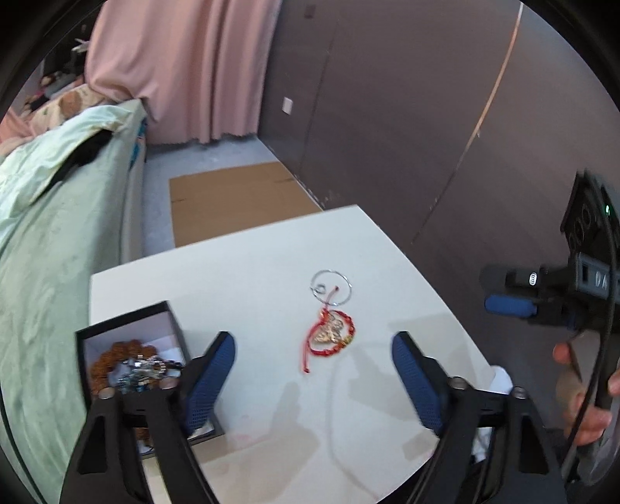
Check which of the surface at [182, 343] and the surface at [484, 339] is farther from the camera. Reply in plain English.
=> Measured from the camera, the farther of the surface at [182, 343] and the surface at [484, 339] is the surface at [484, 339].
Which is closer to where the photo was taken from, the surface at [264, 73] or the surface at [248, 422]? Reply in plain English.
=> Looking at the surface at [264, 73] and the surface at [248, 422], the camera sits closer to the surface at [248, 422].
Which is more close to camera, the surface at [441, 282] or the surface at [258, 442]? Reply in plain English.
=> Of the surface at [441, 282] and the surface at [258, 442], the one in front from the camera's view is the surface at [258, 442].
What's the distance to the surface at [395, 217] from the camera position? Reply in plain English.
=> The distance from the camera to the surface at [395, 217] is 76.7 centimeters.
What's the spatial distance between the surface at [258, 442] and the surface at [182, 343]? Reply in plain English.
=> The straight-line distance between the surface at [258, 442] and the surface at [182, 343] is 11.0 centimeters.
